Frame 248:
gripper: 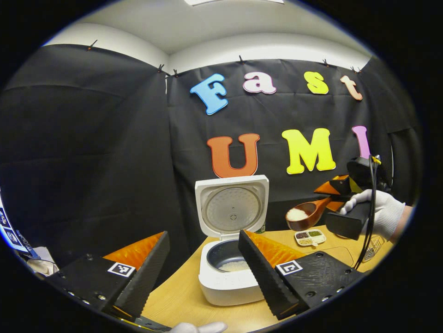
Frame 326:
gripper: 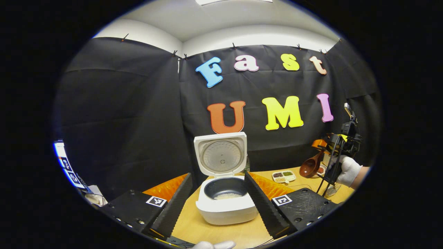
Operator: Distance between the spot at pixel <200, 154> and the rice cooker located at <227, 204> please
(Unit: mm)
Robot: distance from the spot at pixel <200, 154> to the rice cooker located at <227, 204> is roughly 266mm
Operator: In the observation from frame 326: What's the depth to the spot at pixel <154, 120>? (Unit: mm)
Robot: The z-distance from the camera to the spot at pixel <154, 120> is 683mm.
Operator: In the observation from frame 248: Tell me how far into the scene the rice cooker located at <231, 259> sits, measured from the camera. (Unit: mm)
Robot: The distance between the lens and the rice cooker located at <231, 259> is 431mm.
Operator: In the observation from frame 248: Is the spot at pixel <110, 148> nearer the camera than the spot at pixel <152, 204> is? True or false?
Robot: true
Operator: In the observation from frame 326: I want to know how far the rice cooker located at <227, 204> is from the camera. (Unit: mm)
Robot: Along the camera's viewing axis, the rice cooker located at <227, 204> is 268mm out.
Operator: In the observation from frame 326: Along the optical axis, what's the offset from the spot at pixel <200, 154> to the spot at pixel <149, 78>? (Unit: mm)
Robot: The spot at pixel <149, 78> is farther from the camera than the spot at pixel <200, 154> by 166mm.
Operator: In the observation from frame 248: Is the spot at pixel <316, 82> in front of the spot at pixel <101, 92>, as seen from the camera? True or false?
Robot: false
